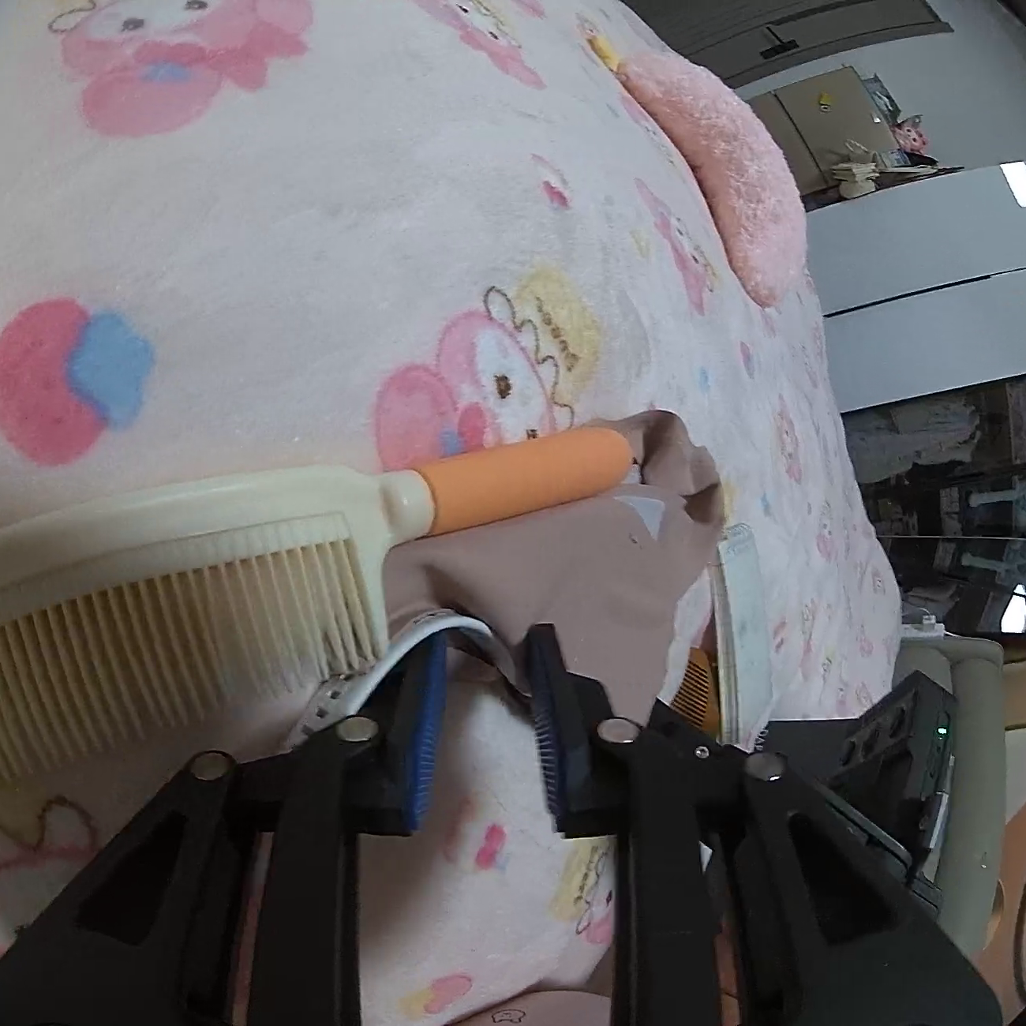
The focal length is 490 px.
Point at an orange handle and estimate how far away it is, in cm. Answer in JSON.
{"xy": [531, 479], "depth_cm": 12.0}
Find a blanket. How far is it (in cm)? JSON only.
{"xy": [247, 236], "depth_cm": 7.8}
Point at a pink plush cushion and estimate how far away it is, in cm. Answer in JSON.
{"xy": [730, 182], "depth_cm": 37.7}
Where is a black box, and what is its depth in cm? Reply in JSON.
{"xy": [785, 725], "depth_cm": 31.2}
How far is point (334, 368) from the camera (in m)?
0.09
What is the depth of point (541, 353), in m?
0.14
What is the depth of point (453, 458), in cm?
11.0
